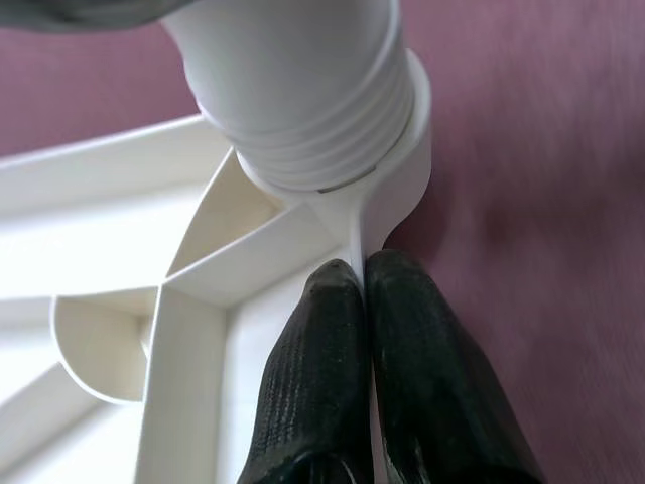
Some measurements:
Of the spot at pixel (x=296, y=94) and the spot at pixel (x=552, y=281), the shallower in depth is the spot at pixel (x=296, y=94).
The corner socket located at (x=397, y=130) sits 0.092 meters from the camera.
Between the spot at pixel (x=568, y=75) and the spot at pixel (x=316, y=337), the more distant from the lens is the spot at pixel (x=568, y=75).
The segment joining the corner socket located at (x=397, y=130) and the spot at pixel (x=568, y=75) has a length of 0.100 meters.
